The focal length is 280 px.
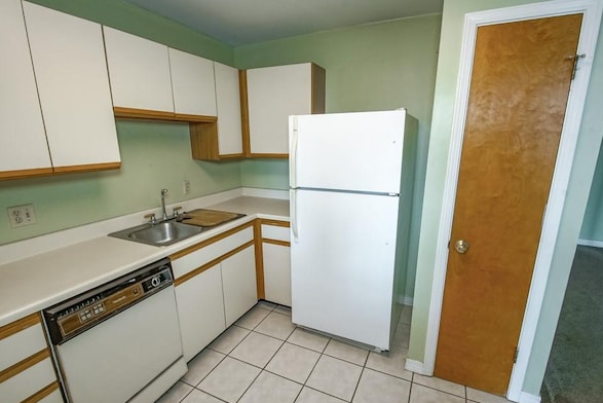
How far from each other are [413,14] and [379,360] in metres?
2.65

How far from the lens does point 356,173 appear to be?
1794 millimetres

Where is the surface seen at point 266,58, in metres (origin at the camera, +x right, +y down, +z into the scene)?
(-0.34, -1.43, 2.78)

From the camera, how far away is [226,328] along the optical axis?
2.22 meters

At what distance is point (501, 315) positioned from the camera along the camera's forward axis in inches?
61.3

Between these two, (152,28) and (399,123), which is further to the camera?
(152,28)

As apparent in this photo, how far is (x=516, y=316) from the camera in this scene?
1524 millimetres

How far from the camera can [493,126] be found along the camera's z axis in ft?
4.59

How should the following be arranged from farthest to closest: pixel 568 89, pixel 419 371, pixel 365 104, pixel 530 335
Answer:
pixel 365 104
pixel 419 371
pixel 530 335
pixel 568 89

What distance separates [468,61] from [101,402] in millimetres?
2504

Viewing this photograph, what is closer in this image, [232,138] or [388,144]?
[388,144]

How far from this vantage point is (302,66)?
7.71ft

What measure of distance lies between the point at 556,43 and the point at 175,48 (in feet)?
7.71

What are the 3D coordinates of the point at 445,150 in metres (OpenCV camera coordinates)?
(0.82, -0.29, 1.52)

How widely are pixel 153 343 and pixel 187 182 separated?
1.35m

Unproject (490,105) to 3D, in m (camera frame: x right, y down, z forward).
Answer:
(0.98, -0.50, 1.39)

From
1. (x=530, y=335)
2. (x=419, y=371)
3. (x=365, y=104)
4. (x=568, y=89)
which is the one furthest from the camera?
(x=365, y=104)

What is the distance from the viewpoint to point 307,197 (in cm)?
200

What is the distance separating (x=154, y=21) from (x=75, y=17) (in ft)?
2.60

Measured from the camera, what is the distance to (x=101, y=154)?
5.30ft

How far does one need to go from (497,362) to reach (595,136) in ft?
4.43

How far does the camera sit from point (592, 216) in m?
3.70

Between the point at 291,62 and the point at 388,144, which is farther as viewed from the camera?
the point at 291,62
